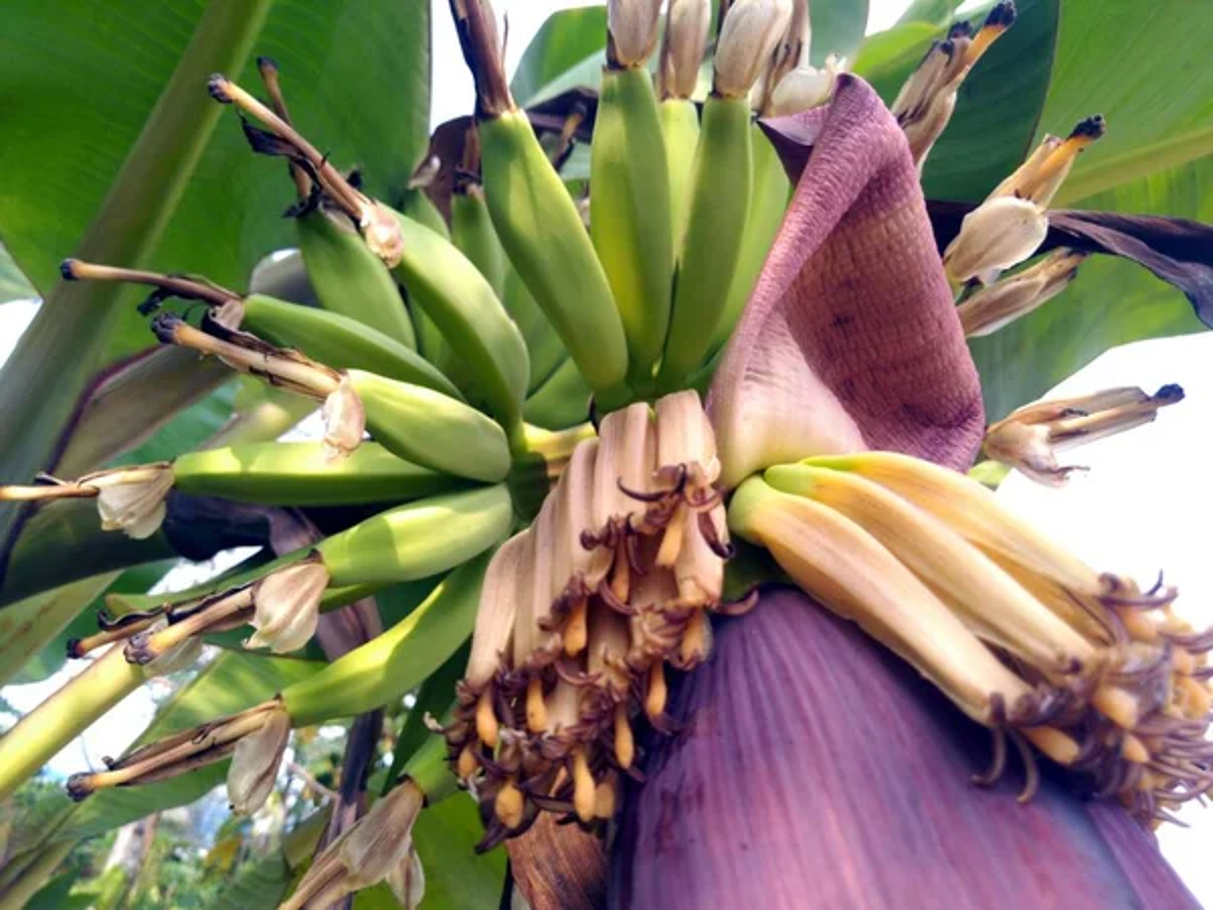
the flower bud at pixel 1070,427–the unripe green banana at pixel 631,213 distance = 17 centimeters
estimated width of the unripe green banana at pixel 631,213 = 2 centimeters
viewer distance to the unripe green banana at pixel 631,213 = 52 centimeters
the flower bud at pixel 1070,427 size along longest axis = 7 centimeters
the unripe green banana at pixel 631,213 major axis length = 10 centimeters
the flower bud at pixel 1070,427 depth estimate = 56 centimeters
